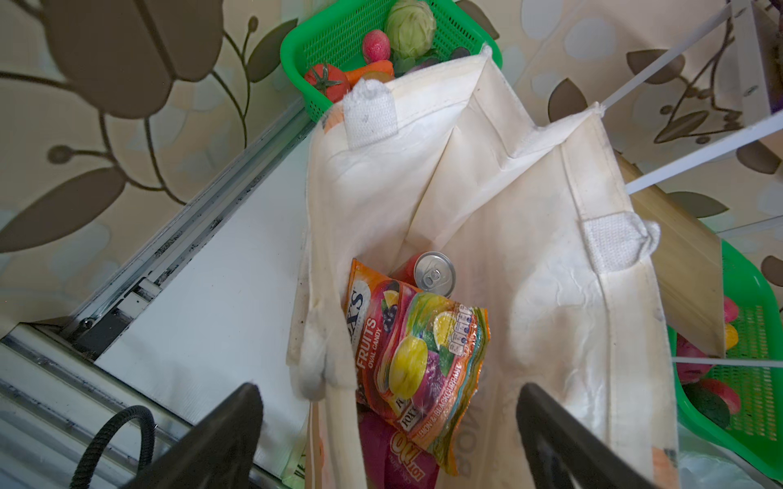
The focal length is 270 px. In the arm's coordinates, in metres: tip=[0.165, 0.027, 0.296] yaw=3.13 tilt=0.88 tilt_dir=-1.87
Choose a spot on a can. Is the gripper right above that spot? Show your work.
Can: pixel (434, 273)
Where the gripper would land: (316, 371)
Offset right in the picture ≈ 0.116 m
Offset up in the picture ≈ 0.098 m
Picture right, in the arm's axes = (cos(yaw), sin(yaw)) = (cos(3.13), sin(3.13)) = (-1.000, 0.012)
Picture up, in the arm's axes = (-sin(yaw), cos(yaw)) = (-0.012, -1.000)
Move = offset right × picture right + offset up × picture up = 0.116 × (-1.000, 0.012) + 0.098 × (-0.012, -1.000) = (-0.117, -0.097) m
Goal = tip + move = (0.165, 0.027) + (-0.117, -0.097) = (0.048, -0.070) m
Distance to move = √((-0.117)² + (-0.097)²) = 0.152 m
Lined up (within 0.02 m)? 0.152 ≥ 0.02, so no
